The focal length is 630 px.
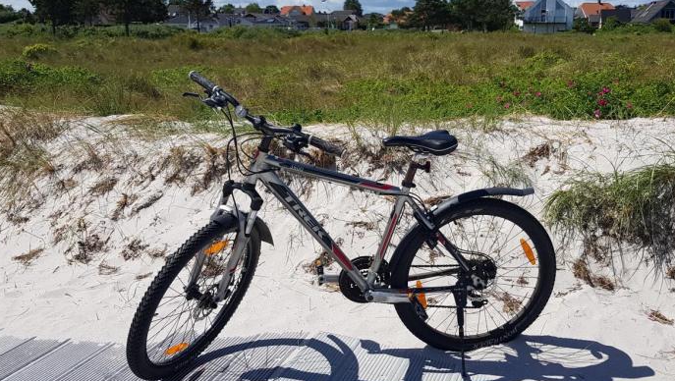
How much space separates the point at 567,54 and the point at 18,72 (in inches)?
447

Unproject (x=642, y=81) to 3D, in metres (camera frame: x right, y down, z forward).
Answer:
(4.27, -1.54, 8.84)

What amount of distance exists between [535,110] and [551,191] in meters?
1.89

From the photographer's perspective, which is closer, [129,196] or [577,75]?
[129,196]

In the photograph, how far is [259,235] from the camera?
328cm

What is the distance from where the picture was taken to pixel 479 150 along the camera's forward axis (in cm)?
503

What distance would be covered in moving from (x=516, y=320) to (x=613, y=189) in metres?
1.38

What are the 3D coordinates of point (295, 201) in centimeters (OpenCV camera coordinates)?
(-21, 6, 312)

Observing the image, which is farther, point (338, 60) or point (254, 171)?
point (338, 60)

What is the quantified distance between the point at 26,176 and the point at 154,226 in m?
1.70

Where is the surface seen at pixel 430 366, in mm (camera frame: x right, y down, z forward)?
(485, 917, 3291)

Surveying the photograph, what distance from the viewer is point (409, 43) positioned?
818 inches

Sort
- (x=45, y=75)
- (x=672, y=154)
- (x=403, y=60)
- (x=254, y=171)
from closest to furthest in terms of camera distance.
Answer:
(x=254, y=171) < (x=672, y=154) < (x=45, y=75) < (x=403, y=60)

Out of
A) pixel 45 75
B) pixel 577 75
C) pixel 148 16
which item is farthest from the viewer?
pixel 148 16

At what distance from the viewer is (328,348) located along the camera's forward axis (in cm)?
347

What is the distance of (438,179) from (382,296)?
75.5 inches

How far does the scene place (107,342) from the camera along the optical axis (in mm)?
3698

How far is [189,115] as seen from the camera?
22.0 ft

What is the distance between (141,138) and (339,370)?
144 inches

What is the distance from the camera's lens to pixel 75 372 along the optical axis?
3351 millimetres

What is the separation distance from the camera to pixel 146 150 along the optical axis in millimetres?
5871

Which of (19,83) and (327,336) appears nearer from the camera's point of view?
(327,336)

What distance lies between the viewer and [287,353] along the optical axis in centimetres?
344
